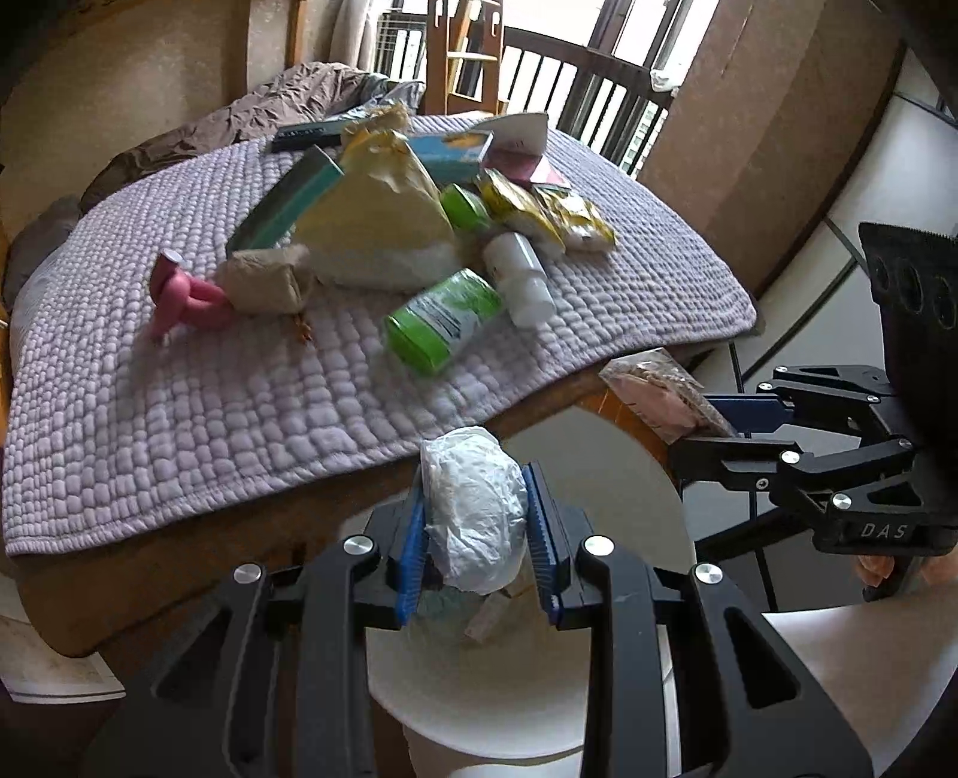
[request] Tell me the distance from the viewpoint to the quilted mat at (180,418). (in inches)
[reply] 5 in
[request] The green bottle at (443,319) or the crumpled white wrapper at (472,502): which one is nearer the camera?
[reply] the crumpled white wrapper
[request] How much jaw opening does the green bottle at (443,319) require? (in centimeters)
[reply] 3 cm
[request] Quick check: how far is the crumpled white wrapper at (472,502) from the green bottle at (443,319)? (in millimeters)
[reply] 102 mm
